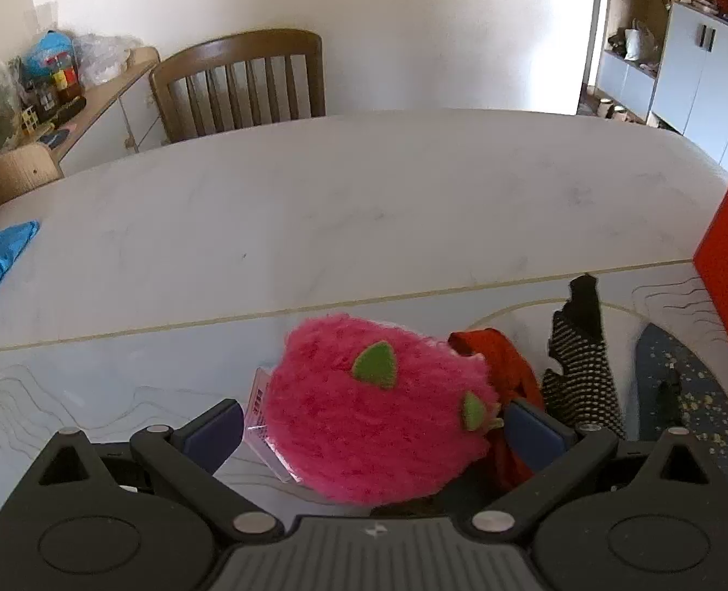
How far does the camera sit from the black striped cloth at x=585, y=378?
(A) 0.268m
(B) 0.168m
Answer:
(B) 0.168m
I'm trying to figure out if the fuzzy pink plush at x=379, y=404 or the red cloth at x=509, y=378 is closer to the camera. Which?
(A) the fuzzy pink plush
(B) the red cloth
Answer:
(A) the fuzzy pink plush
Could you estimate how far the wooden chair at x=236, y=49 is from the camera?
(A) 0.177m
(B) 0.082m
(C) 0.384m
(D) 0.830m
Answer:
(D) 0.830m
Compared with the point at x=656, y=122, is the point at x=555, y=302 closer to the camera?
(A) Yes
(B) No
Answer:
(A) Yes
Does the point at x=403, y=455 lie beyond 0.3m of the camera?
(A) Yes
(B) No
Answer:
(B) No
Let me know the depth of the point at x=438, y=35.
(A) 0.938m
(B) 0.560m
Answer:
(A) 0.938m
